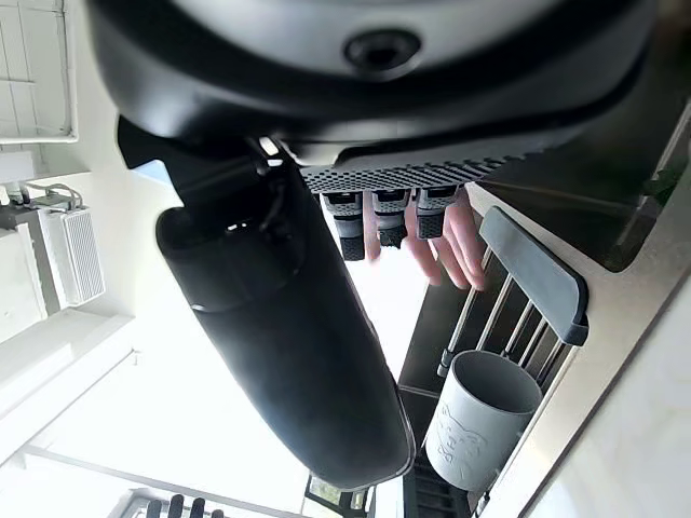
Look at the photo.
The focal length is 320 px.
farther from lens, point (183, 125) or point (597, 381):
point (597, 381)
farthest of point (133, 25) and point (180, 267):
point (180, 267)
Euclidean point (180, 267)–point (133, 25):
4 cm
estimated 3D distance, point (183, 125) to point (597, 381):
18 cm
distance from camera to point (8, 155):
124 cm
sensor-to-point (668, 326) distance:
11 cm
